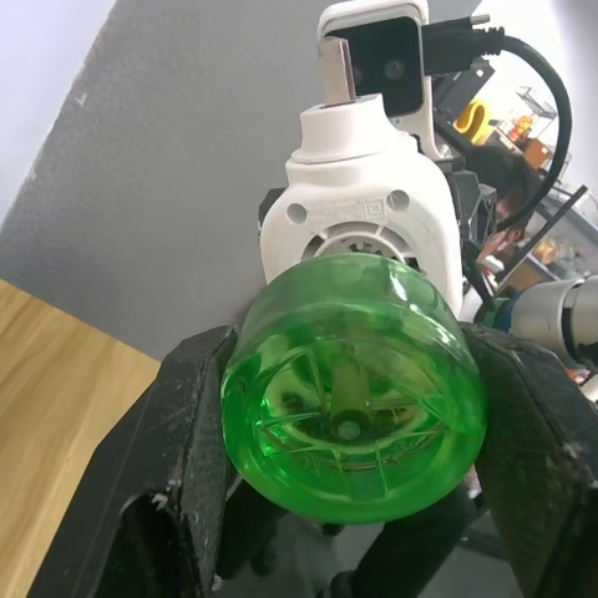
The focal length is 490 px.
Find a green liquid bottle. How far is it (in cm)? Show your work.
Location: (353, 395)
Opposite edges: (354, 254), (354, 522)
Size in the image = 522 − 254 = 268 px
True size ≈ 4.9 cm
Depth = focal length × true size ÷ size in the image = 490 × 4.9 ÷ 268 = 9.0 cm
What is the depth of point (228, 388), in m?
0.083
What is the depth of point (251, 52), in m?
0.624
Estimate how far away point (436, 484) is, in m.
0.084
